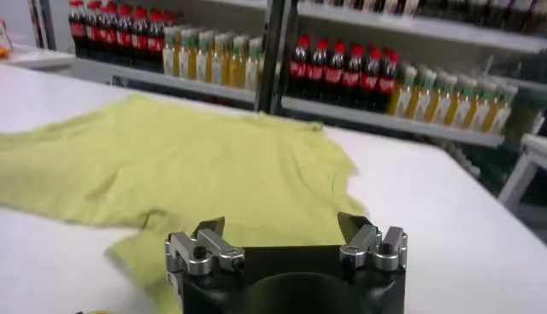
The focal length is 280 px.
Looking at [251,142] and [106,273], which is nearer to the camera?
[106,273]

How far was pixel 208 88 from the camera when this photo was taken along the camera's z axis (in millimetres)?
860

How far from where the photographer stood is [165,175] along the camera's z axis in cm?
34.4

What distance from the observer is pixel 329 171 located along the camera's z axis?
40.1 centimetres

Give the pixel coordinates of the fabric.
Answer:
(172,163)

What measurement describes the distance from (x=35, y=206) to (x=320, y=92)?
0.74 meters

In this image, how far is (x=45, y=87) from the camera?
0.54 m

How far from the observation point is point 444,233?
31.6cm

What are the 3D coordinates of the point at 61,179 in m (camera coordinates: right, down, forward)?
(-0.239, 0.022, 0.313)

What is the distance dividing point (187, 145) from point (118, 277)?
0.22 meters

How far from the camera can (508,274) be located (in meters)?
0.28

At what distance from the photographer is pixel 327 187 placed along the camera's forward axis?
36.4cm

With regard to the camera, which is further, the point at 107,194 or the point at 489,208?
the point at 489,208

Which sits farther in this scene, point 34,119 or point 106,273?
point 34,119

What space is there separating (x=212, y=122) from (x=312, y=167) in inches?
7.66

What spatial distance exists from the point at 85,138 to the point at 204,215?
0.779 ft

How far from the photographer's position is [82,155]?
35.9 cm

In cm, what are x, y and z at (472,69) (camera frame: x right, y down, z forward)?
(71.4, -33.2, 102.6)
